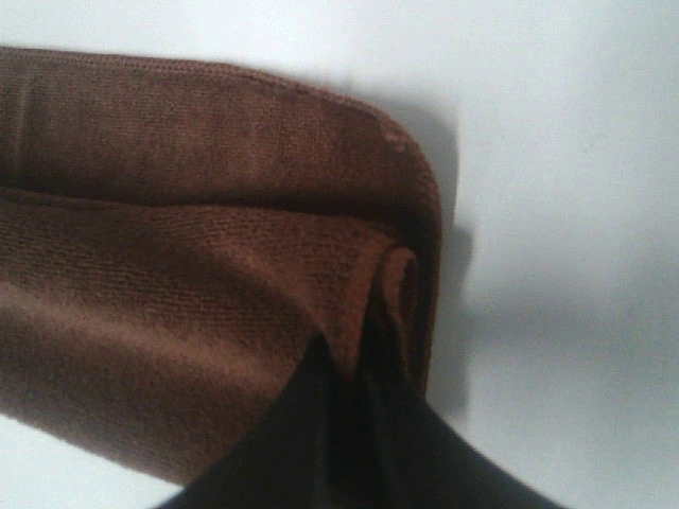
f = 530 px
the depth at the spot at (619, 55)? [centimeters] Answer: 12.4 centimeters
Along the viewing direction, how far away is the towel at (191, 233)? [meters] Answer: 0.141 meters
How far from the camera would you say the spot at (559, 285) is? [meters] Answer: 0.131 meters
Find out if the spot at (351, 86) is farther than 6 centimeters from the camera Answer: yes
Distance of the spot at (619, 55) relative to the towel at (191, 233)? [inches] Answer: 4.4 inches
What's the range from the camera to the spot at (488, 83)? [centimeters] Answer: 13.4 centimeters
